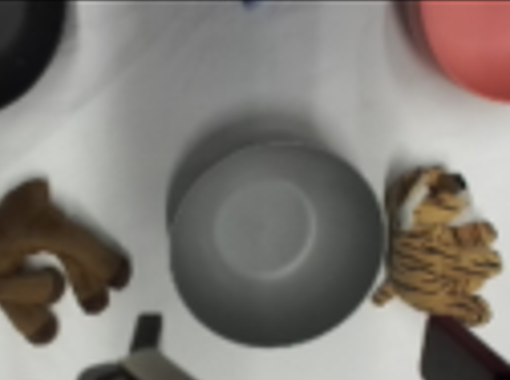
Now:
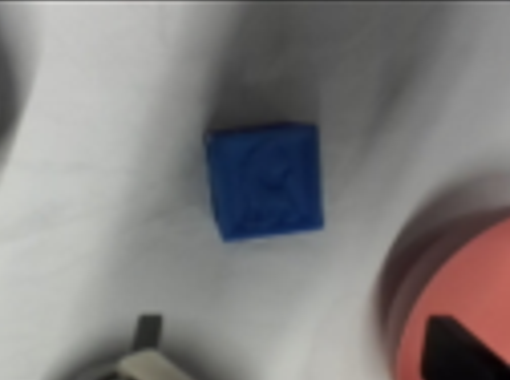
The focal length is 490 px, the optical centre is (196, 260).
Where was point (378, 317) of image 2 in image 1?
[399, 31]
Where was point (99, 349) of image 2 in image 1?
[198, 148]
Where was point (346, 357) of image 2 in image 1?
[386, 76]
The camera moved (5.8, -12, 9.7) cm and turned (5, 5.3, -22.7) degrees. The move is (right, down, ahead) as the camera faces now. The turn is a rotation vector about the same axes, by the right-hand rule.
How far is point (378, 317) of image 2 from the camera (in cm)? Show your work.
Same point in image 1: (399, 31)
Lens distortion: small
Without the rotation = (399, 31) rotated by (-5, -5.3, 22.7) degrees = (403, 168)
Disparity in y = 168 - 317 = -149 px
Pixels from centre = 168 - 260 = -92 px
Depth = (focal length * move down - pixels from centre * move ahead) / disparity = (490 * (-12) - (-92) * 9.7) / (-149) = (-5880 - (-892.4)) / (-149) = -4987.6 / (-149) = 33.5 cm
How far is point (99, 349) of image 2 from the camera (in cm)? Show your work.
Same point in image 1: (198, 148)
Lens distortion: small
Without the rotation = (198, 148) rotated by (-5, -5.3, 22.7) degrees = (188, 192)
Disparity in y = 192 - 349 = -157 px
Pixels from centre = 192 - 260 = -68 px
Depth = (focal length * move down - pixels from centre * move ahead) / disparity = (490 * (-12) - (-68) * 9.7) / (-157) = (-5880 - (-659.6)) / (-157) = -5220.4 / (-157) = 33.3 cm
